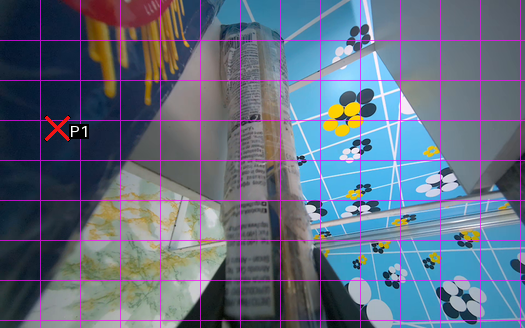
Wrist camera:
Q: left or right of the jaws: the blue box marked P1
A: left
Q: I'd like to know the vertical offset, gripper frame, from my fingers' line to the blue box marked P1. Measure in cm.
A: up by 7.4
